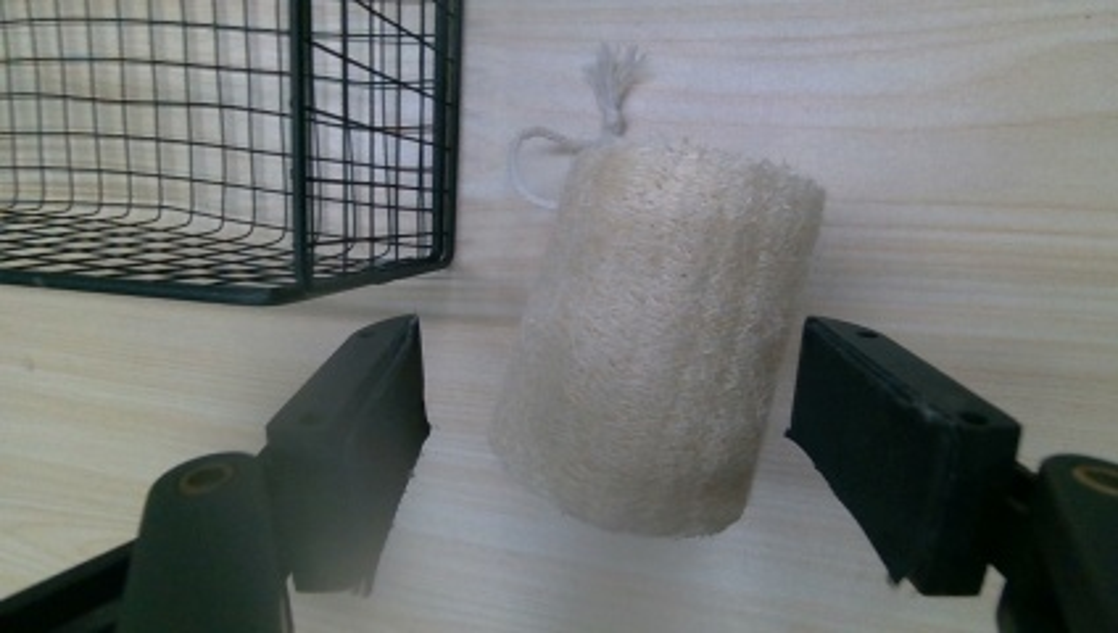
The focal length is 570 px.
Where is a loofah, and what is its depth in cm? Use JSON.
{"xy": [660, 349], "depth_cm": 11.2}
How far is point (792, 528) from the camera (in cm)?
17.3
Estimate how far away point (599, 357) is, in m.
0.115
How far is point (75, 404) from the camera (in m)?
0.230
